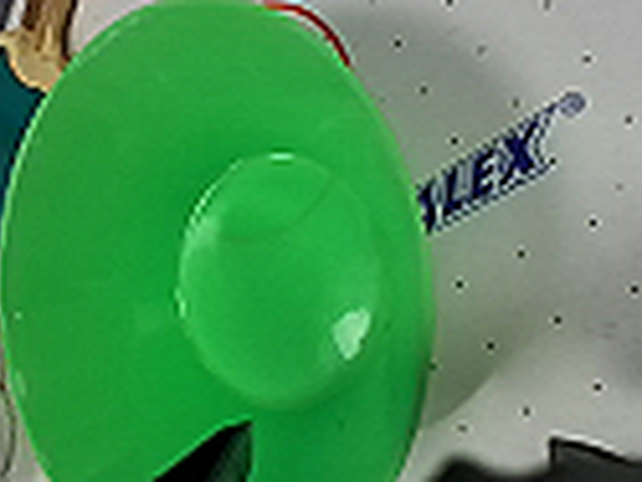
<question>What distance is the spot at (156,64) from the camera at? I need it in centimeters. A rough figure will do. Reply in plain English.</question>
<answer>19 centimeters.</answer>
<question>Which of the spot at (2,284) and the spot at (351,417) is at the front, depth-wise? Reply in plain English.</question>
<answer>The spot at (351,417) sits closer.</answer>
<question>distance the spot at (351,417) and the spot at (120,151)
I need it in centimeters. A rough figure will do. Reply in plain English.</question>
<answer>Best guess: 16 centimeters.</answer>
<question>Measured from the camera, is the spot at (166,448) farther than the spot at (326,99)? Return a boolean.</question>
<answer>True</answer>
